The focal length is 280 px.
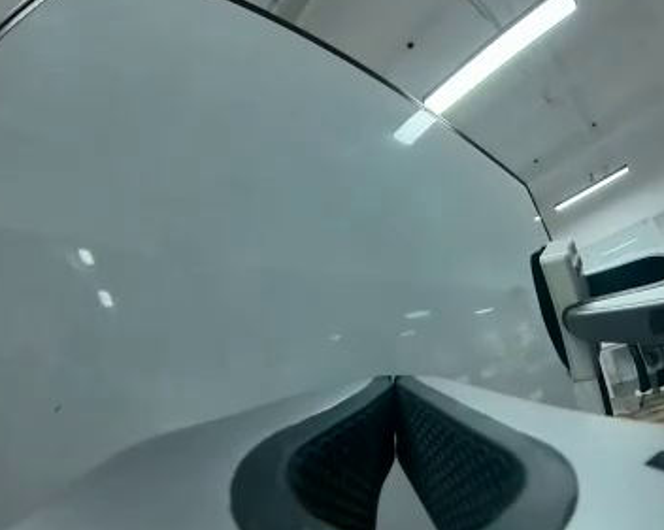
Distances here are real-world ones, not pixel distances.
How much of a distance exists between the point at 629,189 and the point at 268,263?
17.839 ft

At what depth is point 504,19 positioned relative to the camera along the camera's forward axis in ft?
5.05

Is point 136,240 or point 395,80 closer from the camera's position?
point 136,240

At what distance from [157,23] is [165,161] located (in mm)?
198

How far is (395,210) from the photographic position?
0.34 metres

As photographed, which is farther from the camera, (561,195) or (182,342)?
(561,195)

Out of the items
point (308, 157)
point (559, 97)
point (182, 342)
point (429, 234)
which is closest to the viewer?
point (182, 342)

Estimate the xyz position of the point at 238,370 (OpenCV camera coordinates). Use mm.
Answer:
(-64, 71, 187)

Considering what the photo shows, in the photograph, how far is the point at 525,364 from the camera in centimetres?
38.7

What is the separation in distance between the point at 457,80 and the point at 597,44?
208.1 cm

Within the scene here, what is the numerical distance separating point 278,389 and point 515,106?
362.1 centimetres

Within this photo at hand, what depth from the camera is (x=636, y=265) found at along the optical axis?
0.16 m

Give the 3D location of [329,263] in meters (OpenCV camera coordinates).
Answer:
(-0.003, -0.002, 0.260)

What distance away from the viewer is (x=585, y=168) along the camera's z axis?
327.4cm

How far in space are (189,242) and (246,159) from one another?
9.8 centimetres

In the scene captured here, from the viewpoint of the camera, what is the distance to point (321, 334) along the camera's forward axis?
230mm

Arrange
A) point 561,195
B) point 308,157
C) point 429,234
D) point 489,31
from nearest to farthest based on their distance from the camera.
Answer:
point 308,157 < point 429,234 < point 489,31 < point 561,195

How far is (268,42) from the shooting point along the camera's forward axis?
0.33 metres

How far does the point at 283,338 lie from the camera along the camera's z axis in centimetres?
21.3

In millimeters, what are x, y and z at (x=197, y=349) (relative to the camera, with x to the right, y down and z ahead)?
(-87, 55, 178)

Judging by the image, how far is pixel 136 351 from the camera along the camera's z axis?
15.8 cm

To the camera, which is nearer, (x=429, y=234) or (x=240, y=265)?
(x=240, y=265)

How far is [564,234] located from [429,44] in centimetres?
406.8
